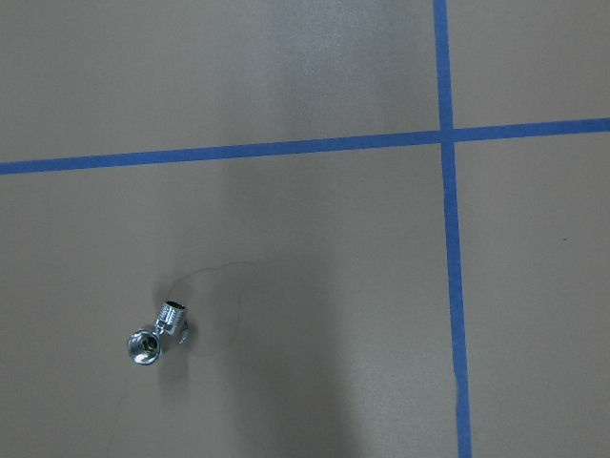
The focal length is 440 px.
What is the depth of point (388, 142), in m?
0.346
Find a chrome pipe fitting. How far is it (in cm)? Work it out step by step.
Position in the image: (149, 343)
Endpoints: (134, 361), (186, 311)
Size in pixels = sqrt((186 - 134)^2 + (361 - 311)^2) = 72 px
Physical size: about 4.9 cm
Distance = focal length * physical size / size in pixels = 440 * 4.9 / 72 = 29.9 cm
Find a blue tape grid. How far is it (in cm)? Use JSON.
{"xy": [445, 137], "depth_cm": 34.2}
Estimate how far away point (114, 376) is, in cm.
36.6
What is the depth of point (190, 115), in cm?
36.3
